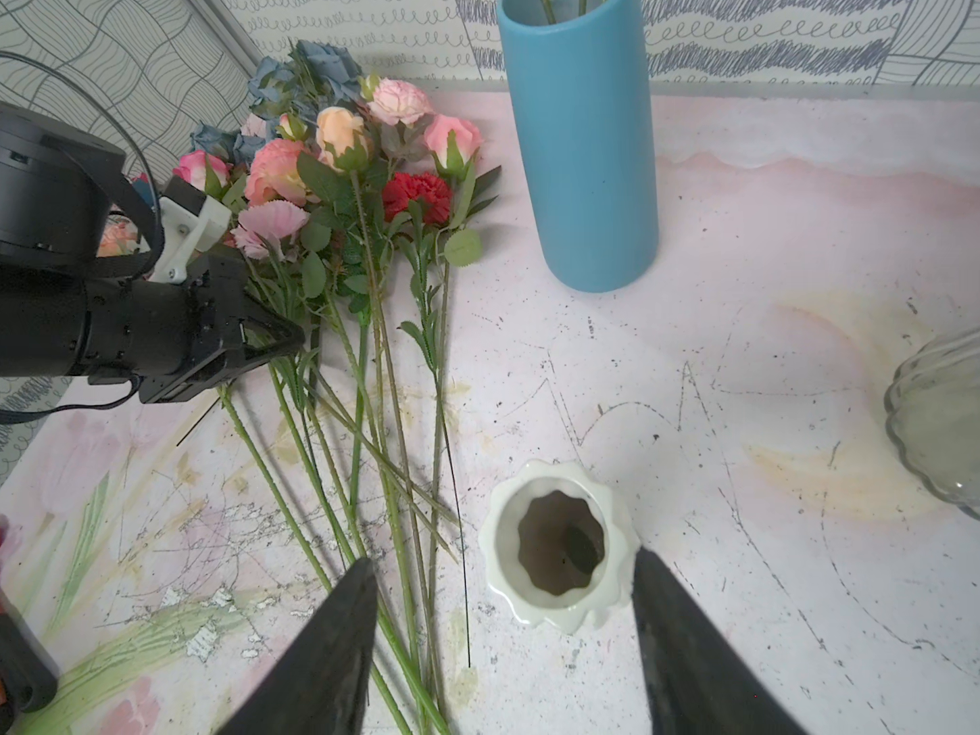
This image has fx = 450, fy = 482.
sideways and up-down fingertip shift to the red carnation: Left: 0.071 m / up: 0.003 m.
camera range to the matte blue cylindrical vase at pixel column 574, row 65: 0.227 m.
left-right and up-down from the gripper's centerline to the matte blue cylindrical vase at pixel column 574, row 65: Right: 0.036 m / up: 0.093 m.
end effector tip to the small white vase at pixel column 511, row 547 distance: 0.079 m.
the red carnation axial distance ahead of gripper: 0.364 m.
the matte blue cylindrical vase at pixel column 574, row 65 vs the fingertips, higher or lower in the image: Higher.
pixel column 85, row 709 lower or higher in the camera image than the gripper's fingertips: Lower.
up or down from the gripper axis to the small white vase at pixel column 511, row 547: Down.
